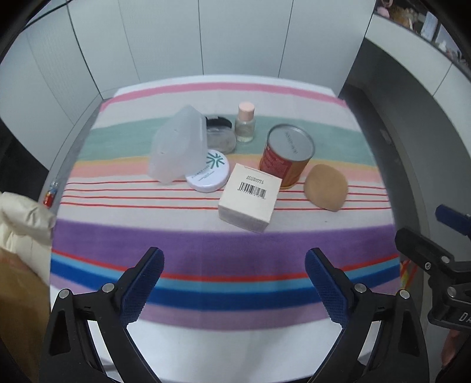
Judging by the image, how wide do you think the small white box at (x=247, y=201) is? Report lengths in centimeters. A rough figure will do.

5

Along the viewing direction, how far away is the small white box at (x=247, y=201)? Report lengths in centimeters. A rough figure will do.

17

